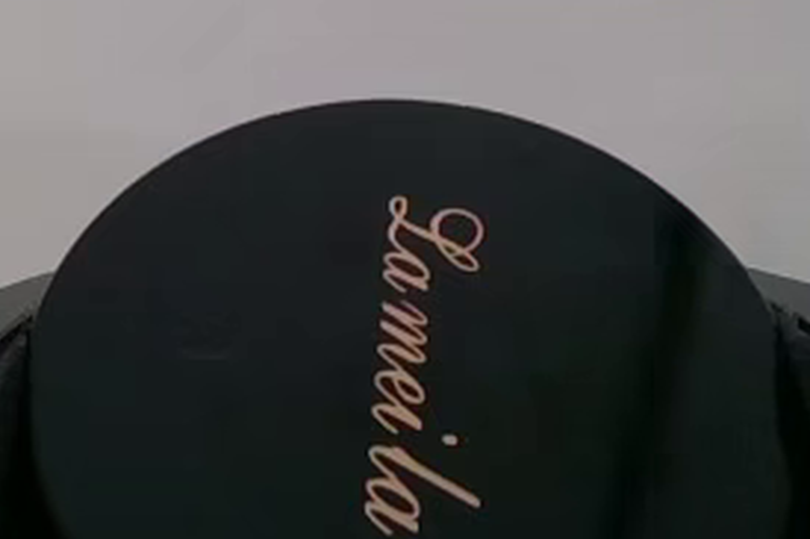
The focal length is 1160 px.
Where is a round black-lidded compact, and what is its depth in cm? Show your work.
Pixel: (410, 469)
Opposite edges: (55, 523), (782, 456)
Apparent span = √((782 - 55)² + (523 - 456)²) = 730 px
Actual span ≈ 4.5 cm
Depth = focal length · actual span / apparent span = 1160 · 4.5 / 730 = 7.2 cm
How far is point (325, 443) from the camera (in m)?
0.072
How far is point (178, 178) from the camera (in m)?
0.089
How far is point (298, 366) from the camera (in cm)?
7.6
